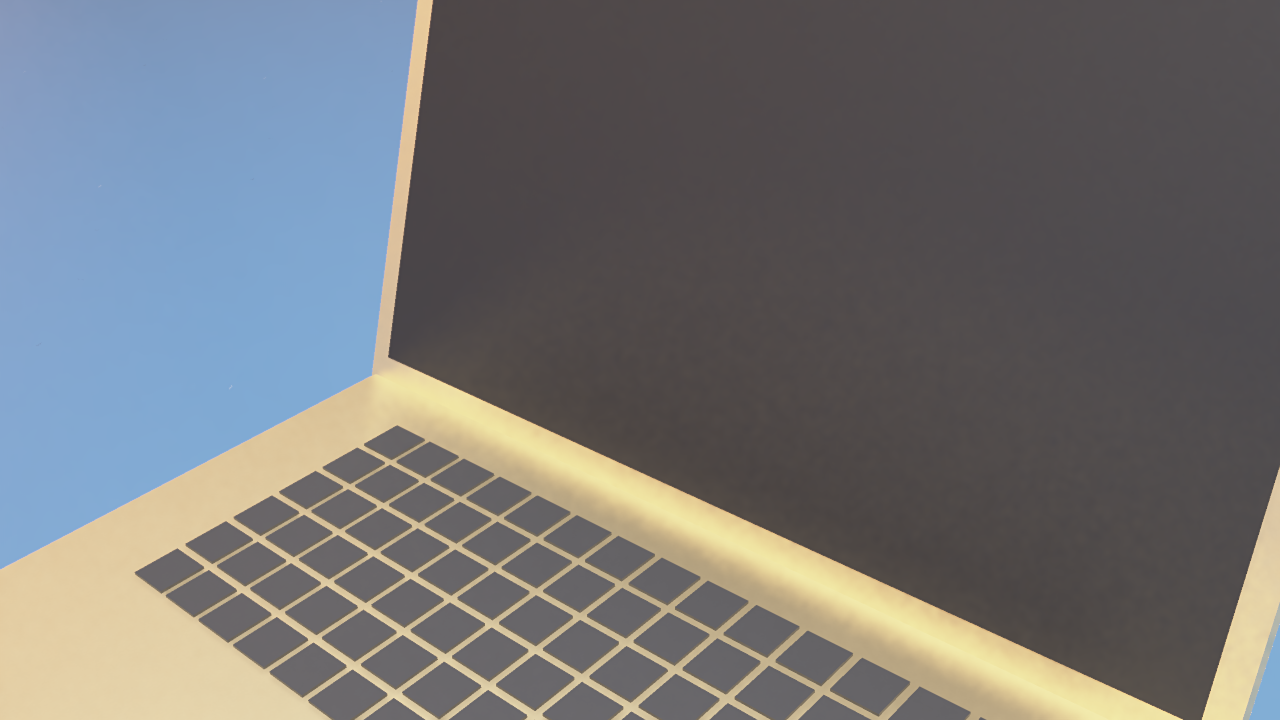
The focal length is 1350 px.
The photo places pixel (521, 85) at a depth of 48.2 centimeters.
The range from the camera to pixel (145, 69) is 98.7 centimeters.
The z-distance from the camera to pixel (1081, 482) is 36.1 centimeters.
